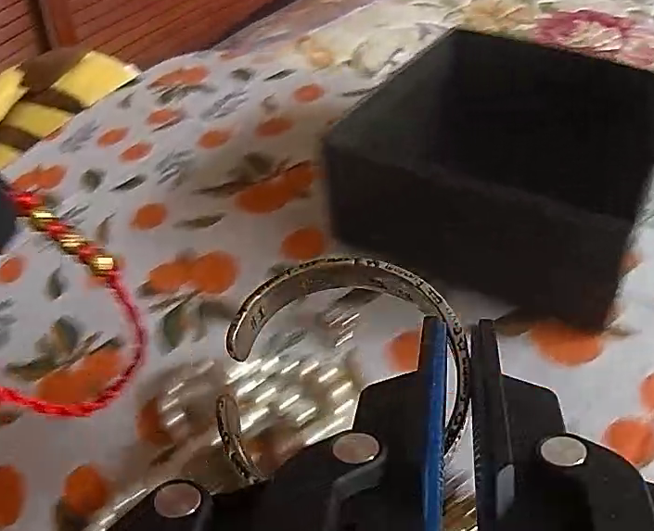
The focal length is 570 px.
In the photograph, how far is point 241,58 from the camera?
0.419m

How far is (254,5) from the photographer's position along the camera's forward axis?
1158 millimetres

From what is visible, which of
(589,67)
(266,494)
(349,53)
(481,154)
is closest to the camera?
(266,494)

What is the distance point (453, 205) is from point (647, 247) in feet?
0.337

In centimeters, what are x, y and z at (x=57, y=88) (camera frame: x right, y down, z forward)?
(-31.0, -18.1, 56.5)

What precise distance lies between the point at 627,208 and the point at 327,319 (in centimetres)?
13.8

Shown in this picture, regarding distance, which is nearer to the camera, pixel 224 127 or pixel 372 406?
pixel 372 406

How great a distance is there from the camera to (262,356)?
0.220 meters

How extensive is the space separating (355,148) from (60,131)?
275 mm

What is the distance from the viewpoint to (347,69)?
35.22 inches

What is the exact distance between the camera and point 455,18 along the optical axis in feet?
3.444

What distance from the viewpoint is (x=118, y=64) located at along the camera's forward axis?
2.024ft

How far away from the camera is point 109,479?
19.3cm

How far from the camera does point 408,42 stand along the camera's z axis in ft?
3.189

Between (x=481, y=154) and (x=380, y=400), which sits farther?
(x=481, y=154)

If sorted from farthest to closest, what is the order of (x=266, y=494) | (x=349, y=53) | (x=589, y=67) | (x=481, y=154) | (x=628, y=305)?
1. (x=349, y=53)
2. (x=481, y=154)
3. (x=589, y=67)
4. (x=628, y=305)
5. (x=266, y=494)

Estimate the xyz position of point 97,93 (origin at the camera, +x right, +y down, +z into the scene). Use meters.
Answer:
(-0.262, -0.178, 0.579)

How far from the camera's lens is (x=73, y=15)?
0.812m

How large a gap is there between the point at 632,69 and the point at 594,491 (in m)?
0.237

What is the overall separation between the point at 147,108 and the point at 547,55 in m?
0.272

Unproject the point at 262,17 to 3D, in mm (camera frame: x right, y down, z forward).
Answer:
(-150, -496, 1088)

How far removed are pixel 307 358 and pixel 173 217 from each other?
0.392 feet

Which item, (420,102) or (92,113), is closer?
(420,102)
